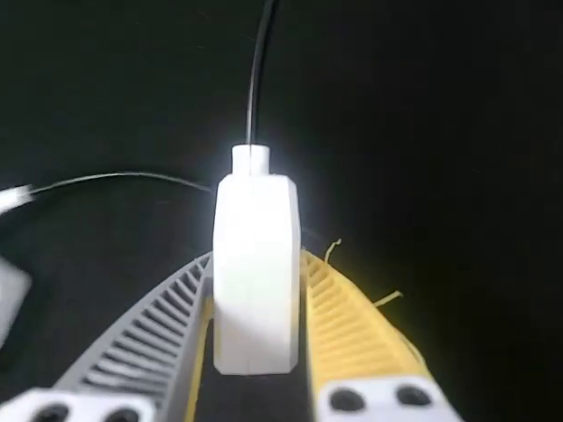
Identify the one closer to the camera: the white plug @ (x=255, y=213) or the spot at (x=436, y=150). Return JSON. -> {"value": "white plug @ (x=255, y=213)"}
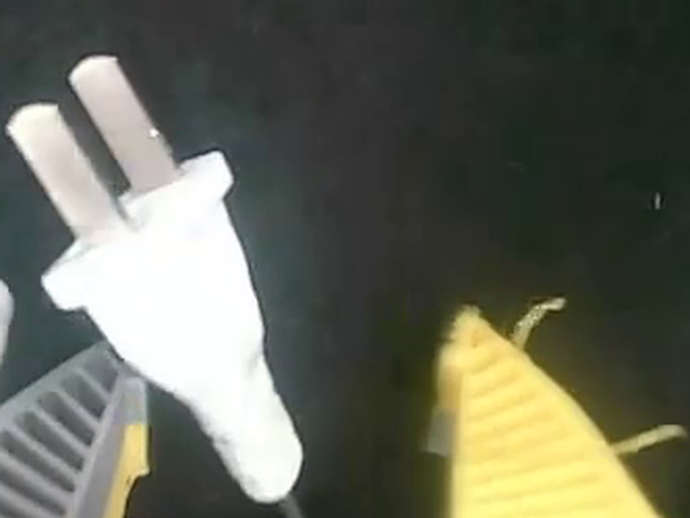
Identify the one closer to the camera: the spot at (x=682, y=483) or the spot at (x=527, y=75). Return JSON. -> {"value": "spot at (x=527, y=75)"}
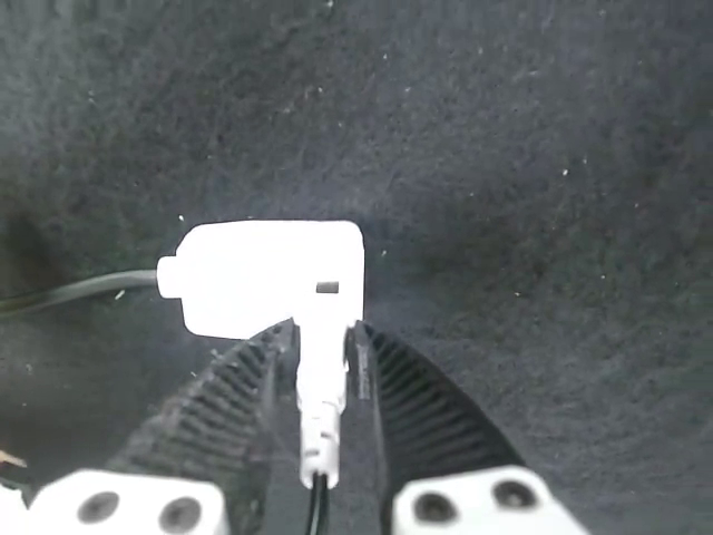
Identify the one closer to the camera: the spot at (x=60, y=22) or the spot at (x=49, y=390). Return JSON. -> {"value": "spot at (x=60, y=22)"}
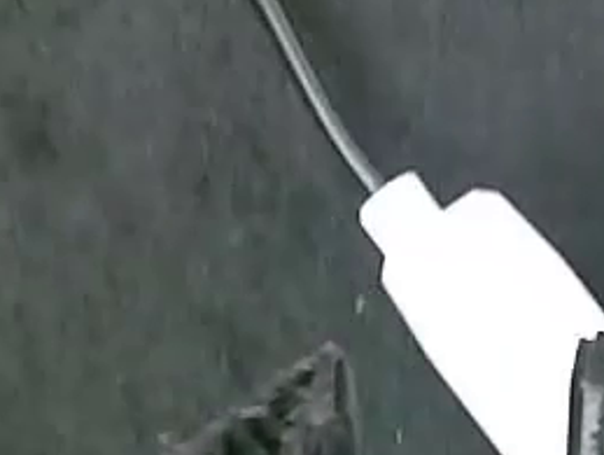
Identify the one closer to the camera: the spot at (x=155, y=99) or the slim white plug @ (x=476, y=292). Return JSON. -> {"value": "slim white plug @ (x=476, y=292)"}
